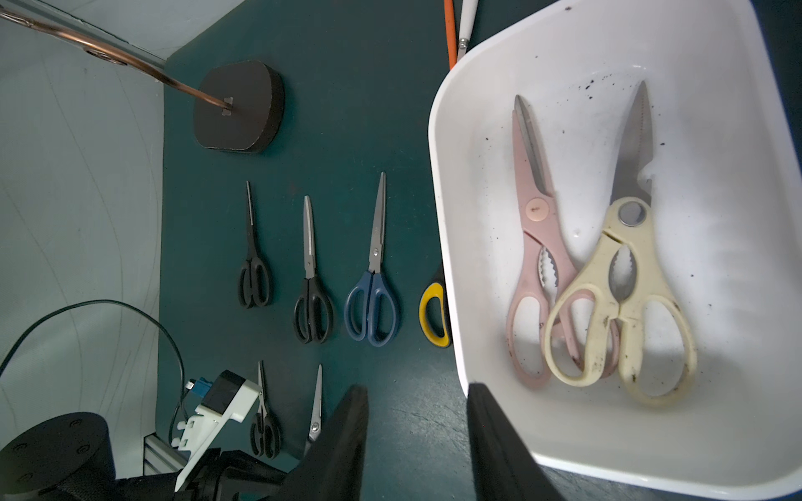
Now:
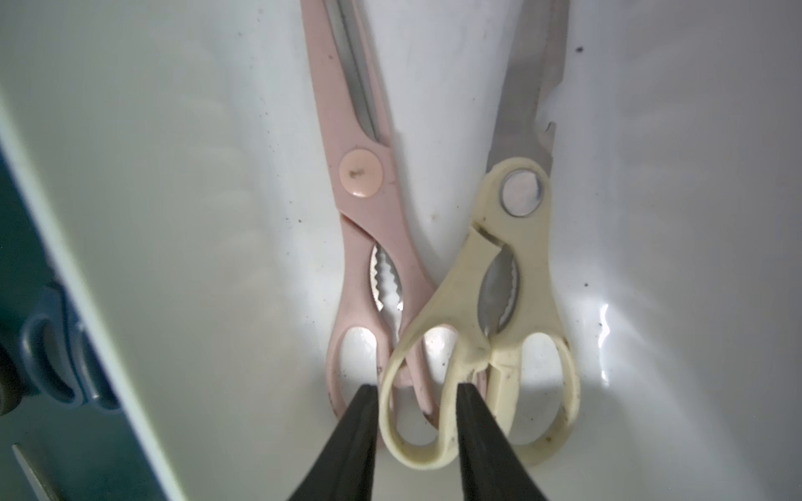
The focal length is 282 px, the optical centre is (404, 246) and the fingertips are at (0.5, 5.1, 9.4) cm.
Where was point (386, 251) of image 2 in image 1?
[549, 250]
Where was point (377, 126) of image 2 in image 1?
[546, 188]
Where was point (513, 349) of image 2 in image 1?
[636, 306]
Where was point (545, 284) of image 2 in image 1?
[655, 267]
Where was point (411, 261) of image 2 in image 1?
[564, 255]
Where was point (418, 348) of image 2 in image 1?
[568, 312]
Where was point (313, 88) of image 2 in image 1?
[514, 174]
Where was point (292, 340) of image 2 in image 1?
[486, 306]
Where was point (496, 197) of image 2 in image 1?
[616, 216]
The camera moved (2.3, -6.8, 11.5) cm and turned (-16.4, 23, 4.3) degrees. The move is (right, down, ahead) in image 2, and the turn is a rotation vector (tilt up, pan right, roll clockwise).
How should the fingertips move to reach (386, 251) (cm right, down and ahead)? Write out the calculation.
Match in image 1: (549, 250)
Lens distortion: small
Without the rotation = (549, 250) rotated by (16.4, -23, -4.3) degrees = (424, 164)
Disparity in y = 164 - 251 = -87 px
Pixels from centre = 164 - 246 = -82 px
Depth = (focal length × move down - pixels from centre × move ahead) / disparity = (282 × (-6.8) - (-82) × 11.5) / (-87) = (-1917.6 - (-943)) / (-87) = -974.6 / (-87) = 11.2 cm
Right of the camera = (x - centre x) × depth / focal length = (386 - 404) × 11.2 / 282 = -0.7 cm
Down from the camera = (y - centre y) × depth / focal length = (251 - 246) × 11.2 / 282 = 0.2 cm
Offset = (right, down, depth) - fingertips = (-0.7, 0.2, 11.2) - (0.5, 5.1, 9.4) = (-1.2, -4.9, 1.8) cm
Is that point where the fingertips would close? no
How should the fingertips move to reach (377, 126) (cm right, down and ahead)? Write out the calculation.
Match in image 1: (546, 188)
Lens distortion: small
Without the rotation = (546, 188) rotated by (16.4, -23, -4.3) degrees = (422, 100)
Disparity in x = 422 - 377 = 45 px
Pixels from centre = 422 - 404 = 18 px
Depth = (focal length × move right - pixels from centre × move ahead) / disparity = (282 × 2.3 - 18 × 11.5) / 45 = (648.6 - 207) / 45 = 441.6 / 45 = 9.8 cm
Right of the camera ≈ -0.9 cm
Down from the camera ≈ -3.9 cm
Offset = (right, down, depth) - fingertips = (-0.9, -3.9, 9.8) - (0.5, 5.1, 9.4) = (-1.4, -9.0, 0.4) cm
Is that point where the fingertips would close? no
